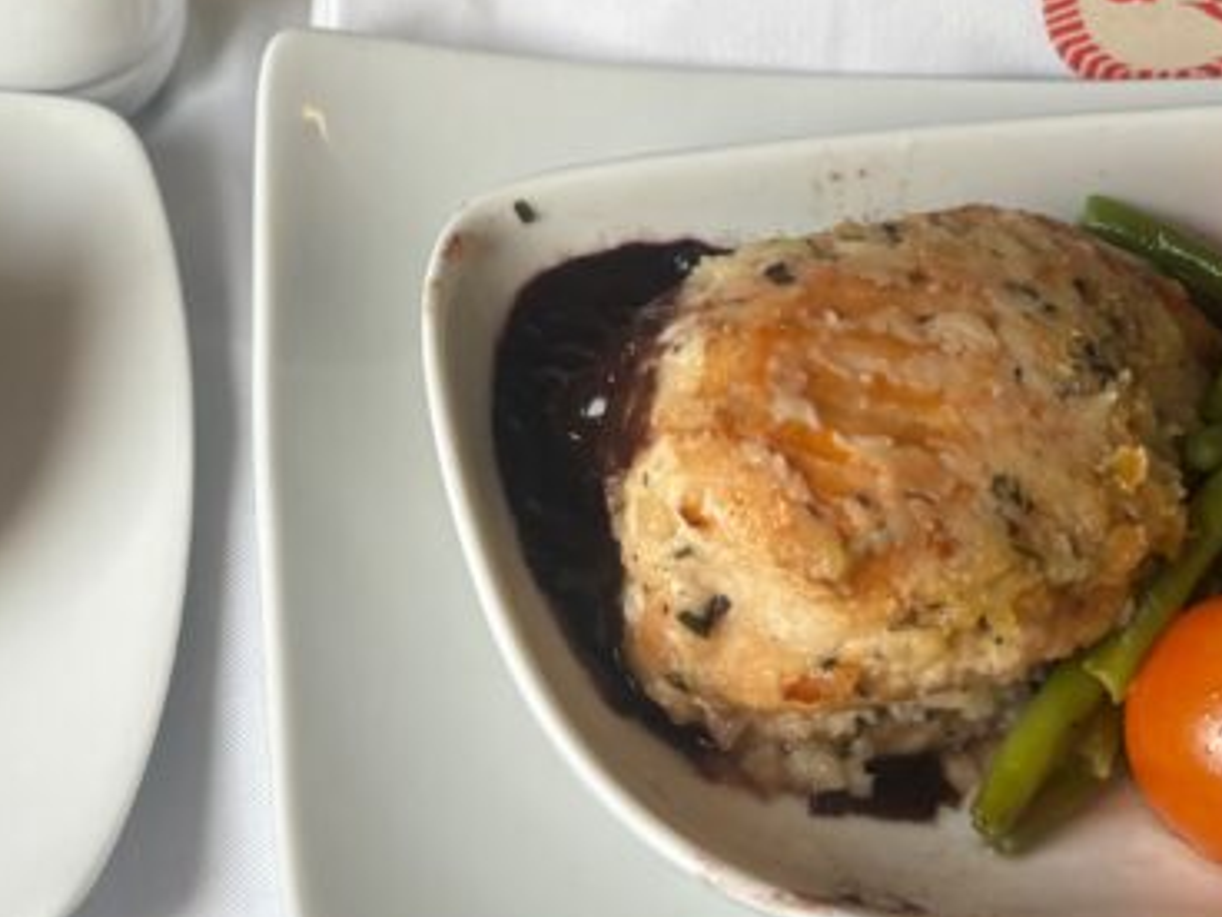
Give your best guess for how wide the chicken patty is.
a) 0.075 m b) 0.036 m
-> a)
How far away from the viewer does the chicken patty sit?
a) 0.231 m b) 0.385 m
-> b)
